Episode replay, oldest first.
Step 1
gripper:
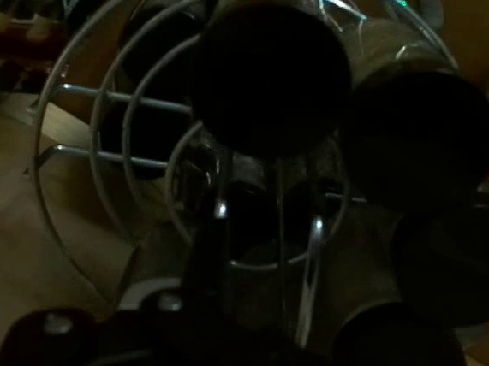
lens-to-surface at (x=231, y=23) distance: 16.8 cm.
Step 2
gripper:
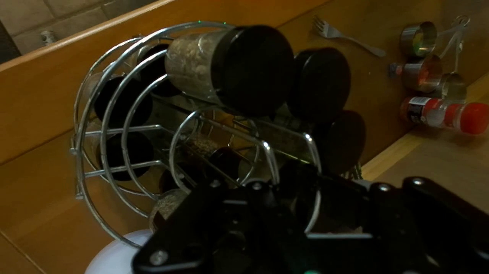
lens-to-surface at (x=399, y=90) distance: 54.4 cm.
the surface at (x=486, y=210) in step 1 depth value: 19.5 cm.
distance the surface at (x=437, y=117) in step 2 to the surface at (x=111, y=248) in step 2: 56.9 cm.
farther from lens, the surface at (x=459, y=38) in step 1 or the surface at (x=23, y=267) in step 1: The surface at (x=459, y=38) in step 1.
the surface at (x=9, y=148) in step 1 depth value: 35.6 cm.
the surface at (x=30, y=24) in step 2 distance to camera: 93.5 cm.
